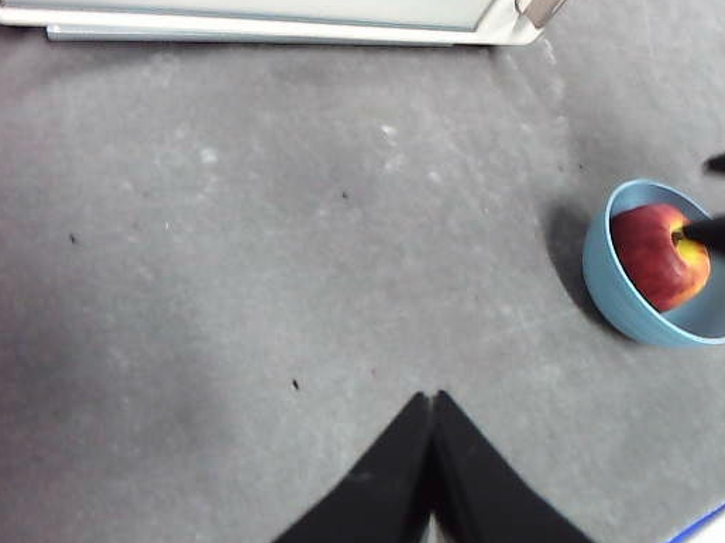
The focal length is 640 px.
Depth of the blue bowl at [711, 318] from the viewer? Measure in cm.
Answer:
approximately 44.7 cm
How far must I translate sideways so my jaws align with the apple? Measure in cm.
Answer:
15.0 cm right
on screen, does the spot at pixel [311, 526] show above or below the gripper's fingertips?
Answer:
below
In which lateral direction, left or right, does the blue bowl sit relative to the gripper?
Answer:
right
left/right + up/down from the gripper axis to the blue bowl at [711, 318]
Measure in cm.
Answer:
19.3 cm right, 12.7 cm down
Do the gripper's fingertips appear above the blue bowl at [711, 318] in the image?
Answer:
no
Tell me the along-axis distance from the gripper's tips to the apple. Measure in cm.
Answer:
approximately 27.9 cm
